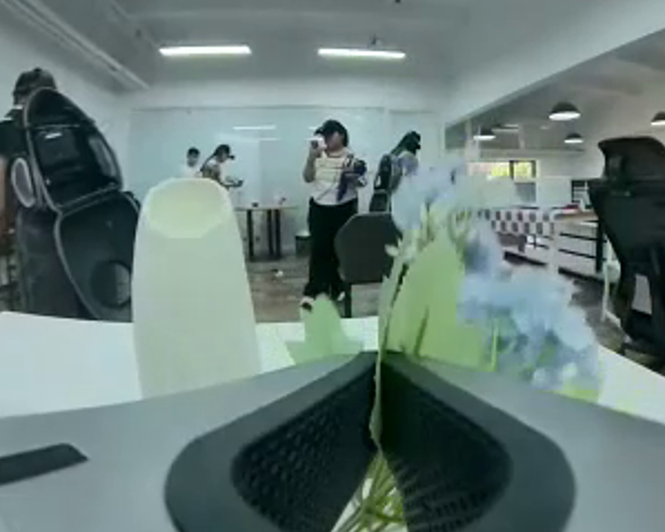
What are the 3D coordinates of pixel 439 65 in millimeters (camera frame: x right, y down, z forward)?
(1854, -3521, 5006)

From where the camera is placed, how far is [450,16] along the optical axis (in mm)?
3933

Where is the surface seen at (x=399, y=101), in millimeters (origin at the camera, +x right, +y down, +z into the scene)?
(1104, -2794, 5153)

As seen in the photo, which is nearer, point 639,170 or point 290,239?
point 639,170

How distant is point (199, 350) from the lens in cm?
19.8

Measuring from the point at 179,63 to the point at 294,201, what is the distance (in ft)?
9.902

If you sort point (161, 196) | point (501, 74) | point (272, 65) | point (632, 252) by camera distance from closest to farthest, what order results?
point (161, 196) < point (632, 252) < point (501, 74) < point (272, 65)

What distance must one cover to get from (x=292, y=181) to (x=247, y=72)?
76.90 inches

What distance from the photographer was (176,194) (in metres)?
0.196

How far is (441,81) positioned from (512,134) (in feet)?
5.455

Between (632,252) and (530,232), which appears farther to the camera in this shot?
(530,232)

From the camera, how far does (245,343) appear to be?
0.212 m

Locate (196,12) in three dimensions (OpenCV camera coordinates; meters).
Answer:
(-2.071, -3.412, 3.758)

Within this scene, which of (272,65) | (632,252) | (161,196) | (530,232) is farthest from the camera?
(272,65)

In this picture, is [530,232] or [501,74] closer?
[530,232]

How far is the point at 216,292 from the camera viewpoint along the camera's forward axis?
0.198m

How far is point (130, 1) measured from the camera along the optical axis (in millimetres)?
3575

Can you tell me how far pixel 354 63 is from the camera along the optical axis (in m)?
4.949

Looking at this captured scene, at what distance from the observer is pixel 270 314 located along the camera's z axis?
9.999 feet

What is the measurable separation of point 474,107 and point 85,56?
5.692 meters

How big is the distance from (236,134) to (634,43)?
17.514 feet

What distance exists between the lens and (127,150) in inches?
197.01

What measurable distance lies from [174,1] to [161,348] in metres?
5.532
